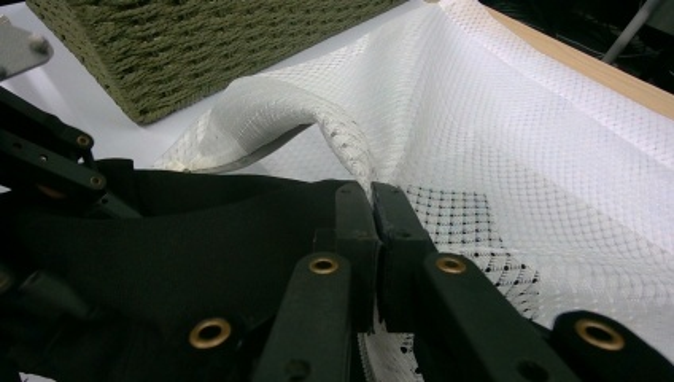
The distance between the lens and the spot at (658,239) is 234 millimetres.
The segment joining the spot at (75,229) and the spot at (633,166) has a length of 379 millimetres.
The spot at (75,229) is at a depth of 149 millimetres.
When the spot at (542,105) and the spot at (574,362) are compared by distance to the camera, the closer is the spot at (574,362).
As for the spot at (633,166) and the spot at (296,38), the farther away is the spot at (296,38).
The z-distance from the camera to the spot at (34,72) is 317 millimetres.
